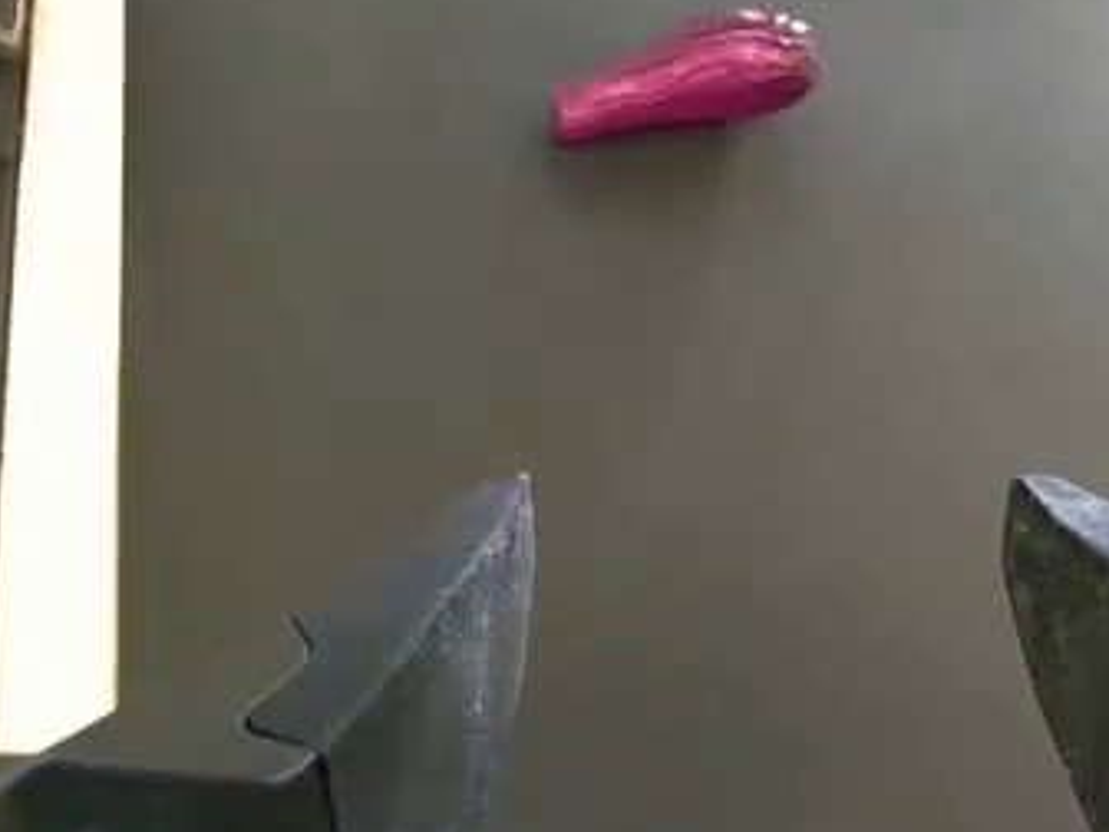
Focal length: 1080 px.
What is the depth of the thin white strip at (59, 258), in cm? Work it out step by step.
Real size: about 2.3 cm
Edges: (14, 256), (119, 262)
Size in the image = sqrt((119 - 14)^2 + (262 - 256)^2) = 105 px
Depth = focal length * real size / size in the image = 1080 * 2.3 / 105 = 23.7 cm
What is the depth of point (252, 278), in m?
0.239
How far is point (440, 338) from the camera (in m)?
0.240
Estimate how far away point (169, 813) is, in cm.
4.4
